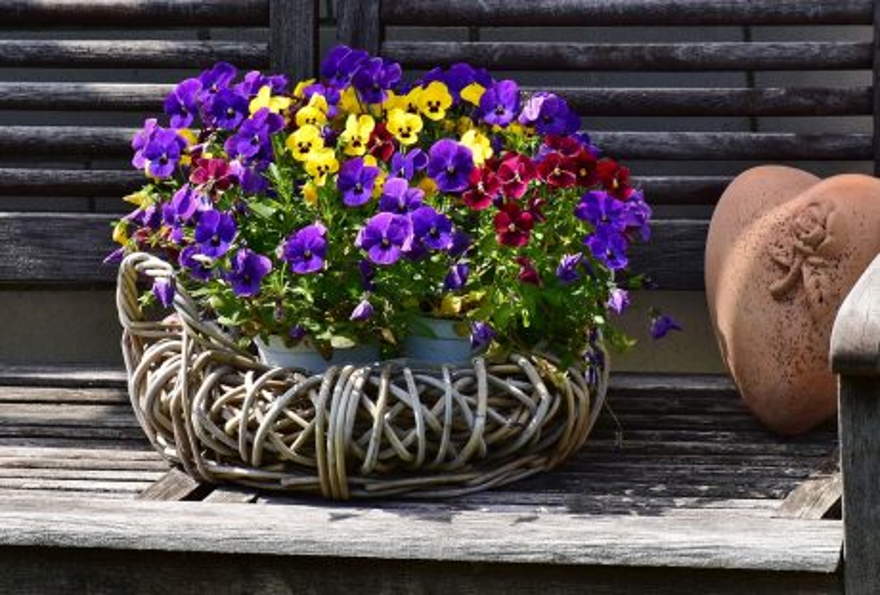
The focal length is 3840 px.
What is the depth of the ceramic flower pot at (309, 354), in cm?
584.8
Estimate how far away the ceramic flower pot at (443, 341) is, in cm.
587.9
